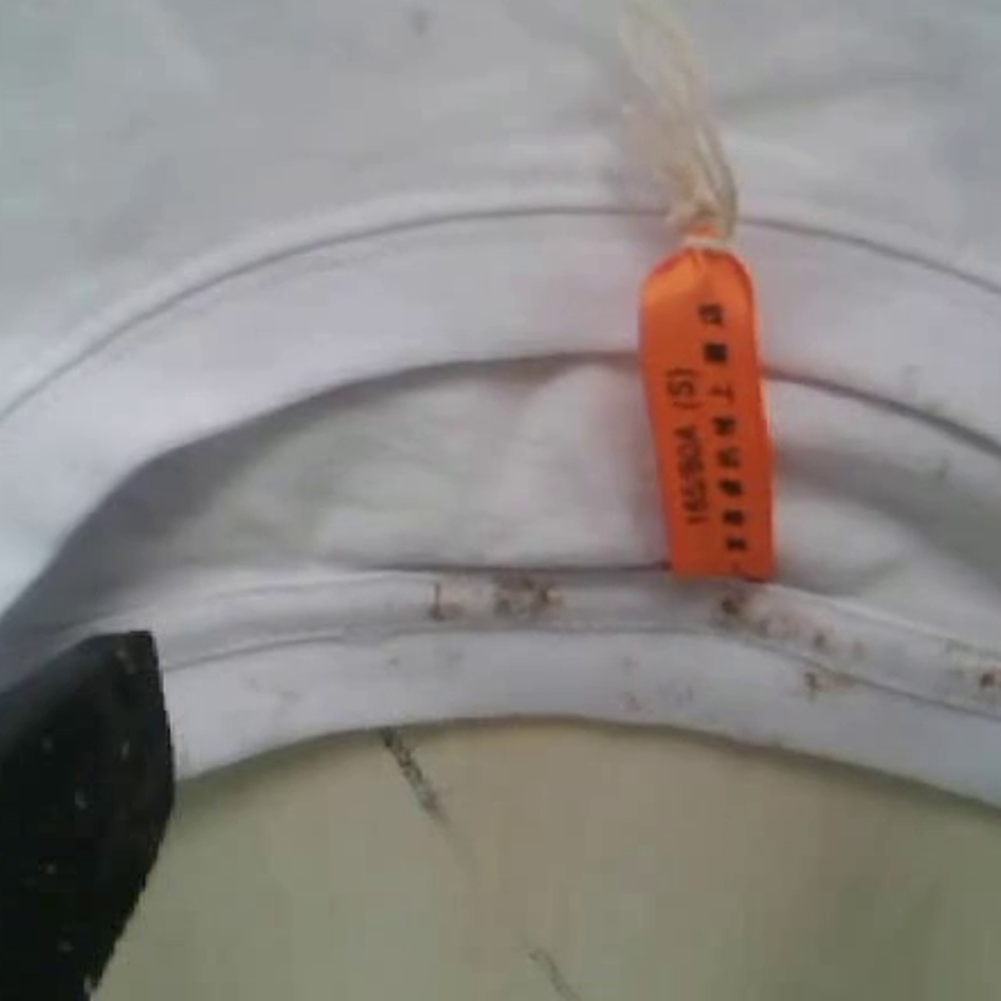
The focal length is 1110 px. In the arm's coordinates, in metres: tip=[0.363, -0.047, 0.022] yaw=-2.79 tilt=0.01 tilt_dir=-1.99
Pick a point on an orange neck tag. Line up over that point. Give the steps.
Orange neck tag: at (704, 414)
Where the gripper would land: (589, 554)
Error right in the image ≈ 0.013 m
Error up in the image ≈ 0.024 m
Image right, in the arm's axes = (cos(yaw), sin(yaw)) = (cos(-2.79), sin(-2.79)) = (-0.939, -0.344)
Image up, in the arm's axes = (-sin(yaw), cos(yaw)) = (0.344, -0.939)
Move = error right × image right + error up × image up = 0.013 × (-0.939, -0.344) + 0.024 × (0.344, -0.939) = (-0.004, -0.027) m
Goal = tip + move = (0.363, -0.047) + (-0.004, -0.027) = (0.359, -0.074) m
Length of the move = √((-0.004)² + (-0.027)²) = 0.027 m
Already lined up (within 0.02 m)? 0.027 ≥ 0.02, so no
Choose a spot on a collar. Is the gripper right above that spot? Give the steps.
Collar: at (539, 616)
Where the gripper would land: (589, 554)
Error right in the image ≈ -0.007 m
Error up in the image ≈ -0.010 m
Image right, in the arm's axes = (cos(yaw), sin(yaw)) = (cos(-2.79), sin(-2.79)) = (-0.939, -0.344)
Image up, in the arm's axes = (-sin(yaw), cos(yaw)) = (0.344, -0.939)
Move = error right × image right + error up × image up = -0.007 × (-0.939, -0.344) + (-0.010) × (0.344, -0.939) = (0.003, 0.012) m
Goal = tip + move = (0.363, -0.047) + (0.003, 0.012) = (0.366, -0.035) m
Length of the move = √(0.003² + 0.012²) = 0.012 m
Lined up (within 0.02 m)? 0.012 < 0.02, so yes
